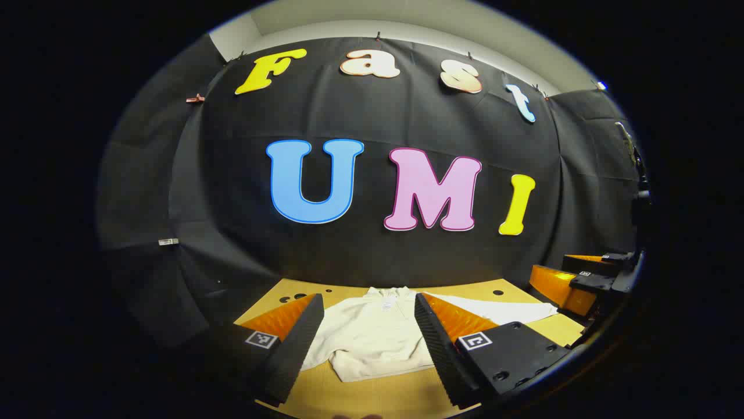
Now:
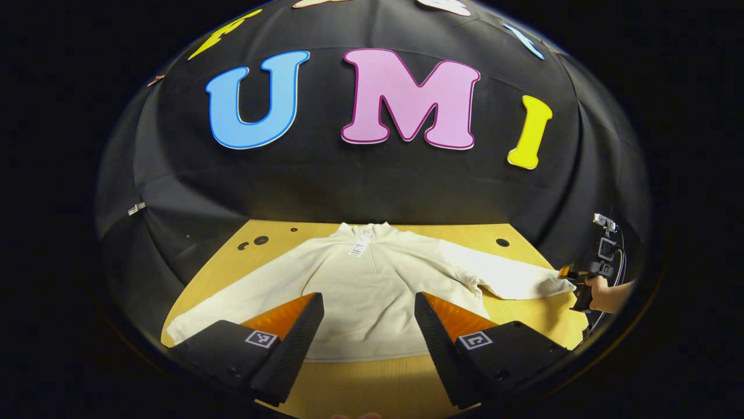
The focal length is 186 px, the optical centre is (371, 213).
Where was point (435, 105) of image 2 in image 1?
[448, 198]
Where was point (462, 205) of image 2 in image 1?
[465, 269]
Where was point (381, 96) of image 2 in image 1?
[413, 194]
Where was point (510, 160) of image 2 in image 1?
[501, 232]
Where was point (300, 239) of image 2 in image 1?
[337, 298]
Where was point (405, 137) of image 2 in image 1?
[427, 225]
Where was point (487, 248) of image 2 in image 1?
[486, 297]
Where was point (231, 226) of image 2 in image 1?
[263, 280]
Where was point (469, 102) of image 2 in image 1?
[472, 192]
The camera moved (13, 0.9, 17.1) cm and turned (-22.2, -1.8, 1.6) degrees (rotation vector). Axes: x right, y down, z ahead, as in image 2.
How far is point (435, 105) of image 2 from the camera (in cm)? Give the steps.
Same point in image 1: (448, 198)
Lens distortion: too large to triangulate
Depth by eye: about 36.7 cm
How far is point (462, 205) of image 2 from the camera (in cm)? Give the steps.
Same point in image 1: (465, 269)
Lens distortion: too large to triangulate
Depth by eye: about 58.8 cm
